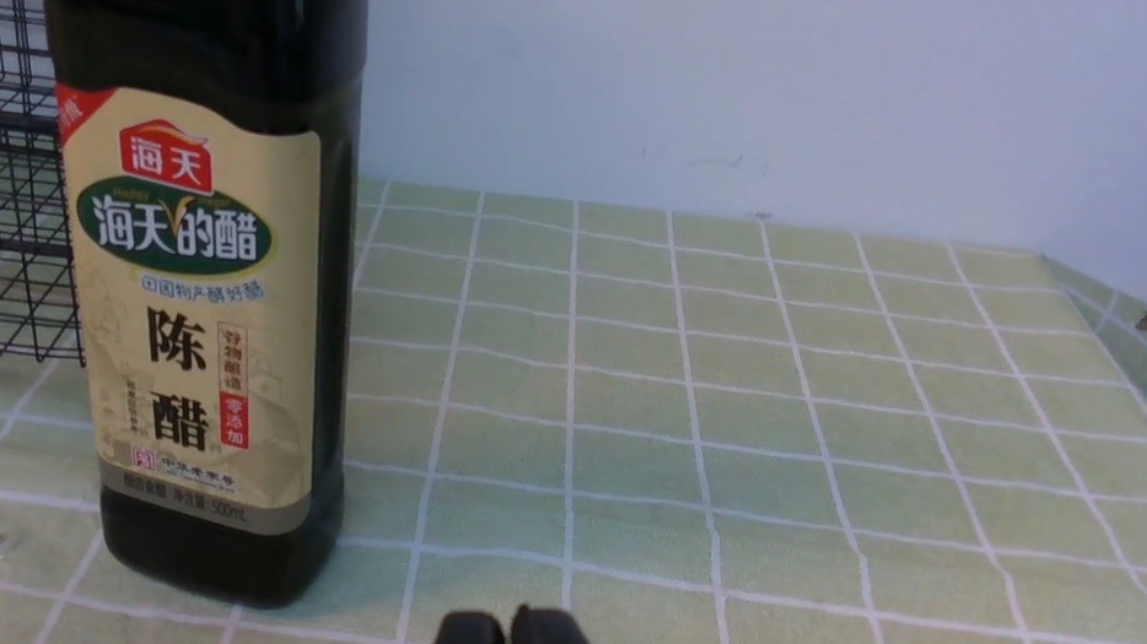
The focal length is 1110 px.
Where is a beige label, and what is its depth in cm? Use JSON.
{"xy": [194, 190], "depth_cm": 25.7}
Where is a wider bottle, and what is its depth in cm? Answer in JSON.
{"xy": [205, 31], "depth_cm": 23.3}
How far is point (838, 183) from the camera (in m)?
0.581
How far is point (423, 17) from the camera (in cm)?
54.5
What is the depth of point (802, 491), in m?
0.412
